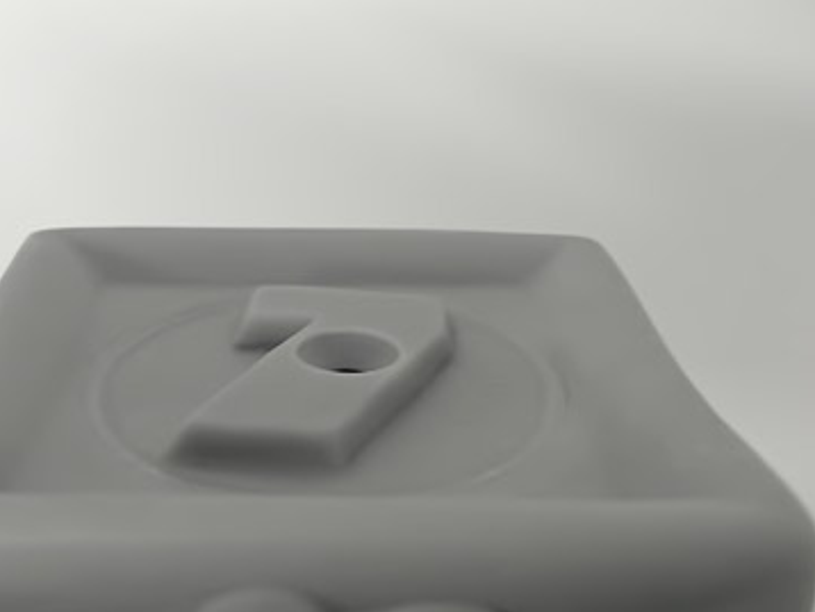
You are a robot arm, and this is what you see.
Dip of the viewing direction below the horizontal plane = 71 degrees
